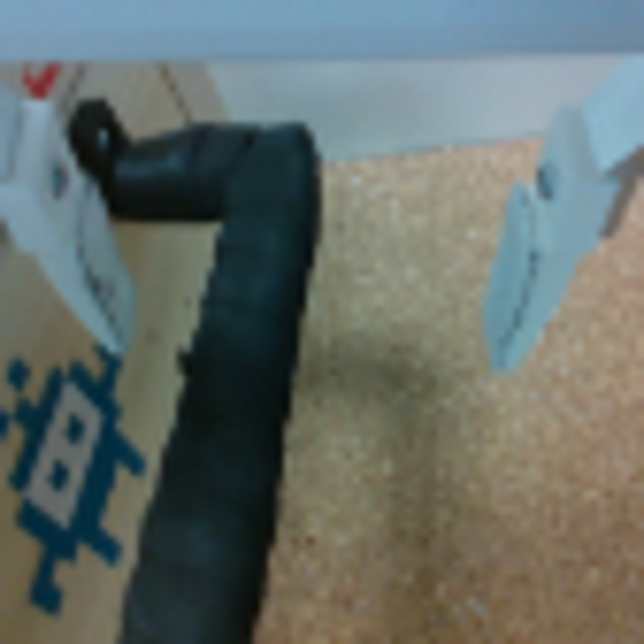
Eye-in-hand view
[INFO] lens-to-spot at pixel (195,88) distance: 360 mm.
[INFO] camera-to-spot at pixel (371,325) distance: 398 mm.
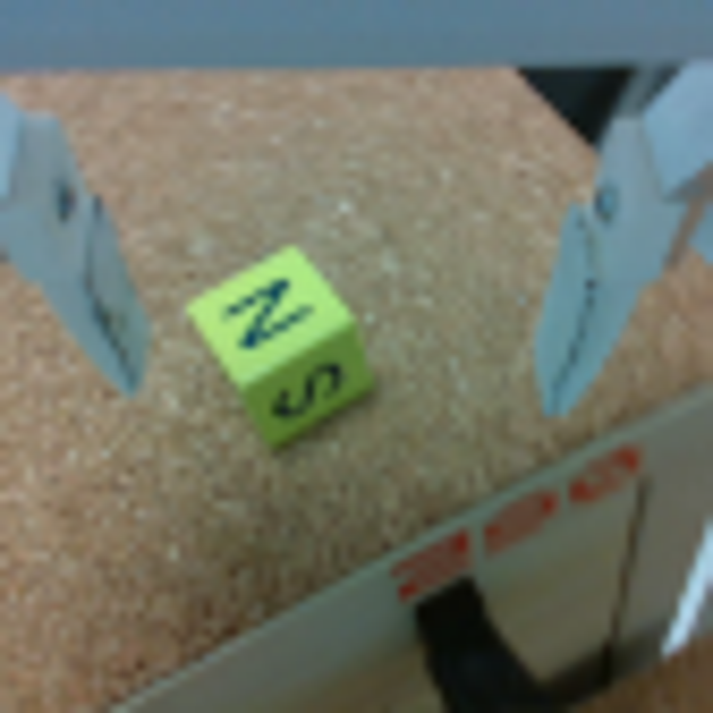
[INFO] lens-to-small lime-green cube seen at (292,352) distance: 223 mm.
[INFO] camera-to-spot at pixel (632,513) distance: 287 mm.
